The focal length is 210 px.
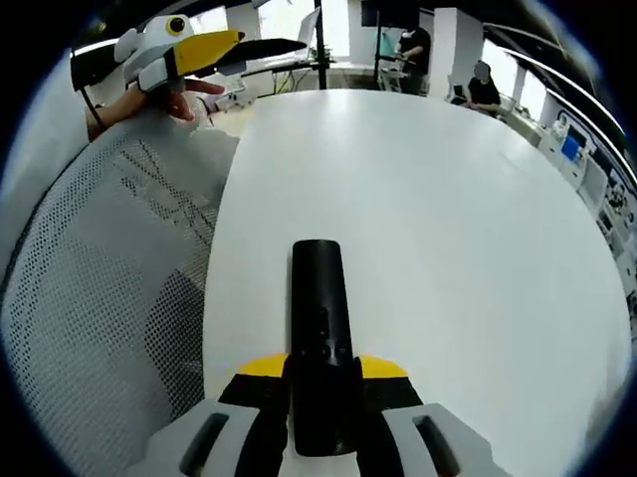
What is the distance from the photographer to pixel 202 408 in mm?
50

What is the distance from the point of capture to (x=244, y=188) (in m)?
0.231

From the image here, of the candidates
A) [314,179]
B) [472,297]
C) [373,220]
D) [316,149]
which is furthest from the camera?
[316,149]

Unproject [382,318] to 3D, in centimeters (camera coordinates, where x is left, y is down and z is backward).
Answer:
(-4.5, 4.7, -14.0)

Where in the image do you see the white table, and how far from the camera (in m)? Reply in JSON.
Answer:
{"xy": [447, 199], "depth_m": 0.212}

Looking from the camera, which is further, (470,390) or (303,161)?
(303,161)

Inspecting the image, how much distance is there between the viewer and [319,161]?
257 millimetres

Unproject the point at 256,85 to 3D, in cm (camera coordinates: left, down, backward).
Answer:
(105.4, -277.5, -253.4)

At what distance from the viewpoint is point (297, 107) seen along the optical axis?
42.4 centimetres

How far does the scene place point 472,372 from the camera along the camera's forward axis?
107mm

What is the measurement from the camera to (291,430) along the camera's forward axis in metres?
0.087

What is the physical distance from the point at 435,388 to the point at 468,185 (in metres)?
0.262

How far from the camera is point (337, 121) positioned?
34.8 cm

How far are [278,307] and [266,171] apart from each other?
18.1cm

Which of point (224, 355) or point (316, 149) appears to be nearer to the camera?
point (224, 355)

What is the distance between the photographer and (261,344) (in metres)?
0.132

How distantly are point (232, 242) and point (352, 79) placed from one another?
7.448ft

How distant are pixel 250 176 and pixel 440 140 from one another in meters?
0.353
